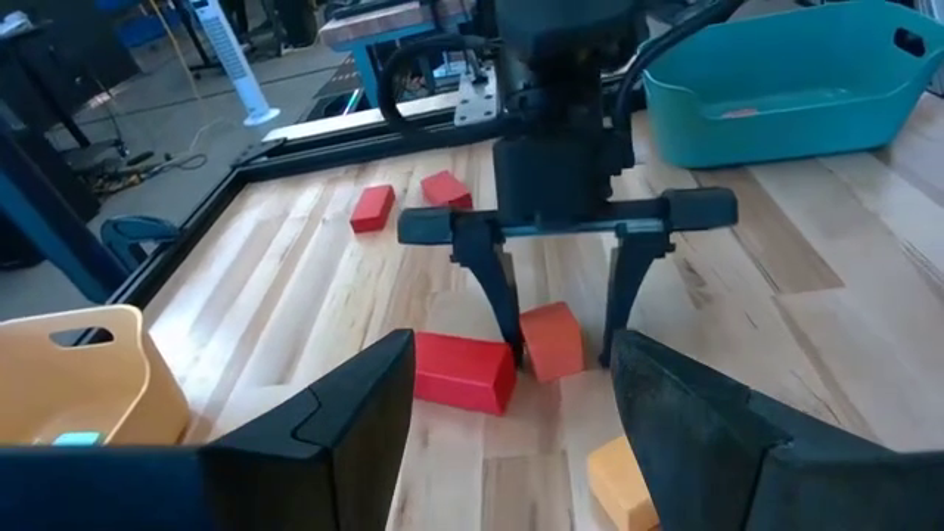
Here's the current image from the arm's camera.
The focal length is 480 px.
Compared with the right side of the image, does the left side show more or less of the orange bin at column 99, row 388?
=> more
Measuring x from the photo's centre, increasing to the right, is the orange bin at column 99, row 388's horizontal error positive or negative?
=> negative
